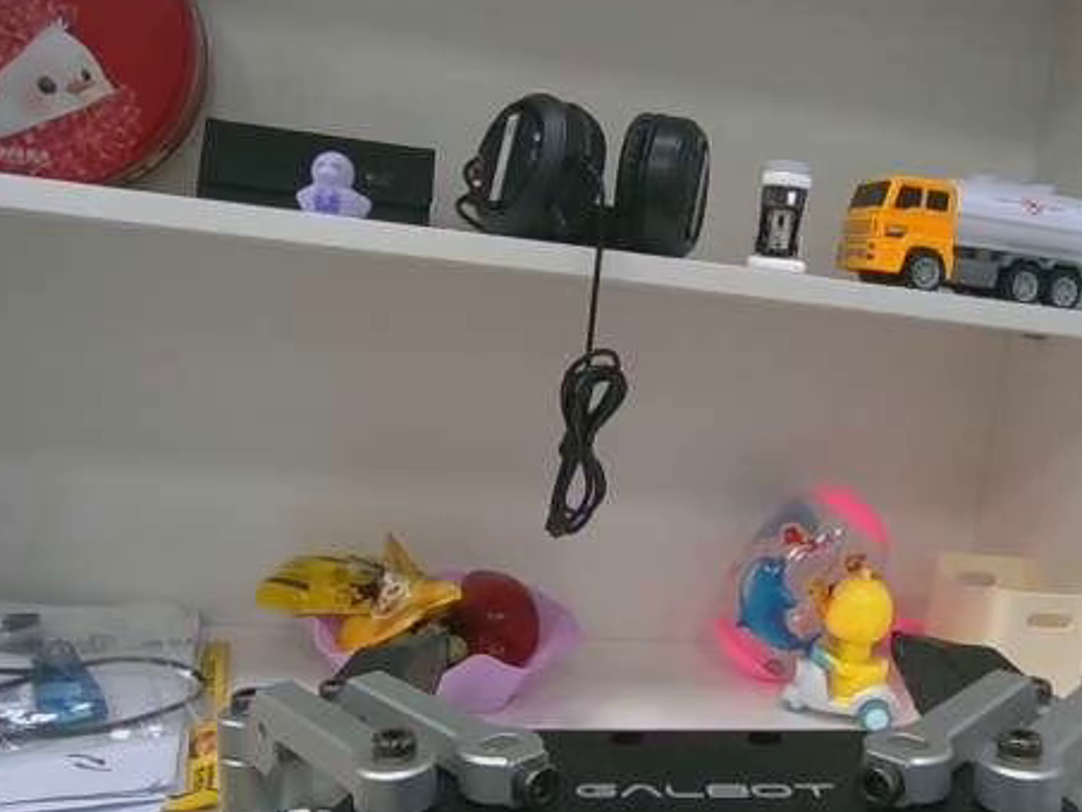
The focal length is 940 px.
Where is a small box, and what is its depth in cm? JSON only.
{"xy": [251, 163], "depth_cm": 66.7}
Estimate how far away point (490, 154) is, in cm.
62.4
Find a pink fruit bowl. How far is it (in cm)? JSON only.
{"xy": [481, 684], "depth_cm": 65.9}
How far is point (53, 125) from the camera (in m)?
0.652
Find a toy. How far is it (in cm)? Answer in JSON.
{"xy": [985, 235], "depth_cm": 70.8}
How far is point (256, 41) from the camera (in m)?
0.739
